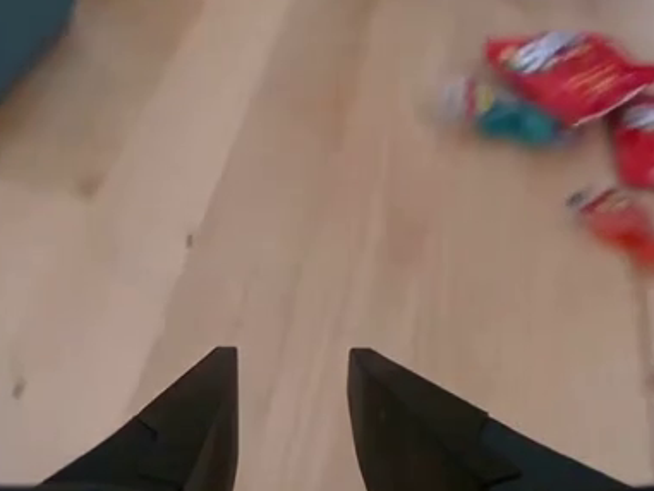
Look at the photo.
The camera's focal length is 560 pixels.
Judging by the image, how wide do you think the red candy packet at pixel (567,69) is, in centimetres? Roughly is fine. ~7 cm
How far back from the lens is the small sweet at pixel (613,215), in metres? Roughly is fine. ~0.26 m
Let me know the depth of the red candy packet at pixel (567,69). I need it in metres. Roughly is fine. ~0.28 m
